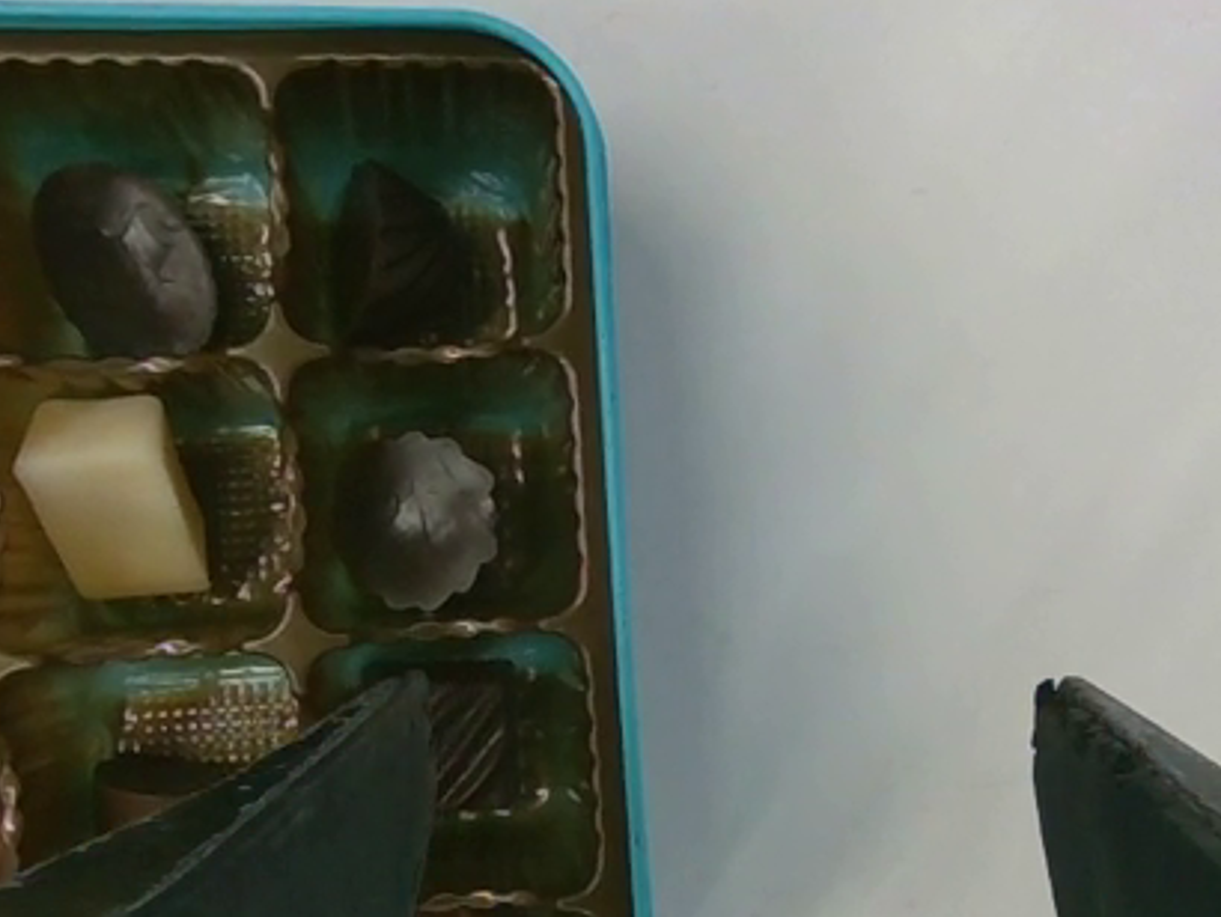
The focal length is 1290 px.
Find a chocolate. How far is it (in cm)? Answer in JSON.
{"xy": [123, 257], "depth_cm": 19.4}
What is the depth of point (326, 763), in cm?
11.2
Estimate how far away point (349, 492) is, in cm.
19.6
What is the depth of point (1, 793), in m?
0.18
